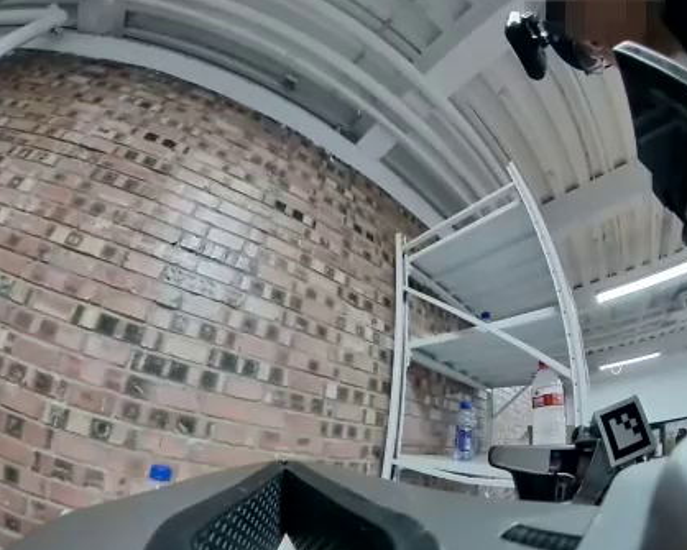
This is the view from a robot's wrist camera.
Quick sanity check: point (480, 304) more than 300cm out from the camera? Return a boolean.
False
Find a blue cap. Give the pixel, then the depth in cm.
(160, 475), 19.8cm
At what distance from the camera does point (78, 230) appear?
45.0cm.
